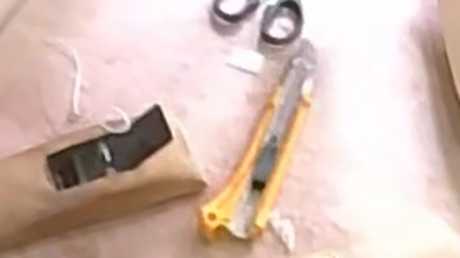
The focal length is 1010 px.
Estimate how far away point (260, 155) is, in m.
0.703
